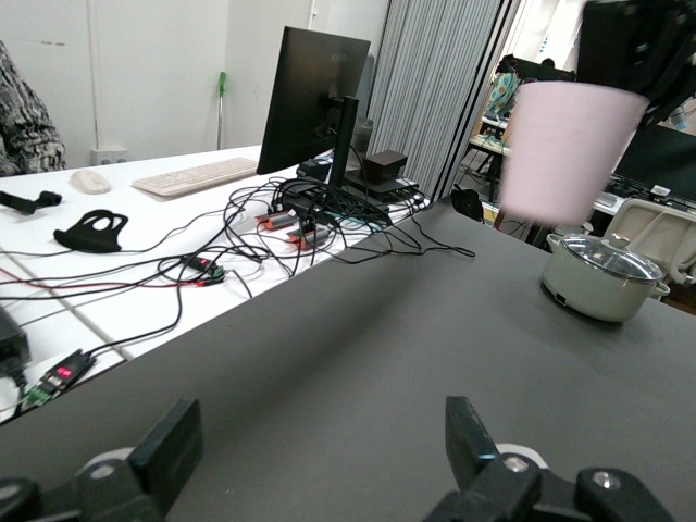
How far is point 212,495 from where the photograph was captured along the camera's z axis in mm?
477

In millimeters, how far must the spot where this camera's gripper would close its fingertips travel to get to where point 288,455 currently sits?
426

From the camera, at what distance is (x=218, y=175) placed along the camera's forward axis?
1.272 meters

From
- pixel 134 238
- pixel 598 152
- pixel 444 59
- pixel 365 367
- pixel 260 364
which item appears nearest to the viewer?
pixel 598 152

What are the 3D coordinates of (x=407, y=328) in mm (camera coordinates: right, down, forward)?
(110, 125, 833)

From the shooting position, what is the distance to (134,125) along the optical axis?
225.6cm

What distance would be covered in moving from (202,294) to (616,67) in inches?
27.65

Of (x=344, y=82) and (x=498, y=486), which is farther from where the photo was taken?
(x=344, y=82)

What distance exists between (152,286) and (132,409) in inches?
11.13

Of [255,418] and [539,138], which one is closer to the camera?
[539,138]

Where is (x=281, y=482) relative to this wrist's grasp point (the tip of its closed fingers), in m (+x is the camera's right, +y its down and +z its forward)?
(-0.075, 0.201, 0.345)

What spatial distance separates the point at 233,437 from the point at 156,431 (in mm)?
465

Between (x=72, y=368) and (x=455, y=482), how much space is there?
542mm

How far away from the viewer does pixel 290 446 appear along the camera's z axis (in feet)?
1.818

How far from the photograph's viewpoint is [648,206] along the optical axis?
186.5 centimetres

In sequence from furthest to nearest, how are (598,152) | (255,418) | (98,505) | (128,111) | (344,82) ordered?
1. (128,111)
2. (344,82)
3. (255,418)
4. (598,152)
5. (98,505)

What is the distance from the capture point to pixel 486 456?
113mm

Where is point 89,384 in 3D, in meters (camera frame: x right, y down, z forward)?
(-0.352, 0.160, 0.562)

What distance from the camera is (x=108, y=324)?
665mm

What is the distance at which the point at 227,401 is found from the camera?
0.590m

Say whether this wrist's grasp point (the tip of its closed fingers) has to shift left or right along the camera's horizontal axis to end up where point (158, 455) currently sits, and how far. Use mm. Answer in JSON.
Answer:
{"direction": "left", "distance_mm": 44}

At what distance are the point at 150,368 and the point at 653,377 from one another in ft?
3.208

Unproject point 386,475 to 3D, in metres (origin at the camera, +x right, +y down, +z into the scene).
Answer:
(0.046, 0.275, 0.549)

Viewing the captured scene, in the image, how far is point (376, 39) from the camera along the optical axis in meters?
2.549

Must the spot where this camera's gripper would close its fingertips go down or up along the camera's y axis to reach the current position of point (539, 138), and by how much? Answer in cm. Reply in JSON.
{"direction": "up", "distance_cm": 15.0}

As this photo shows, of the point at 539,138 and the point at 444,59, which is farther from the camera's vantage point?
the point at 444,59

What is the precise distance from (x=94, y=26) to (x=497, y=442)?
2337mm
